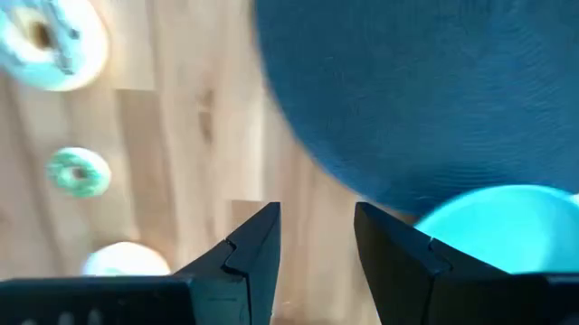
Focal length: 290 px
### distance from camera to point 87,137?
Around 275mm

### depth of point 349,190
Around 286mm

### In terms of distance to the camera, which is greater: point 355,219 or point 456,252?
Point 355,219

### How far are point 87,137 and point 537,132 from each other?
Around 411mm

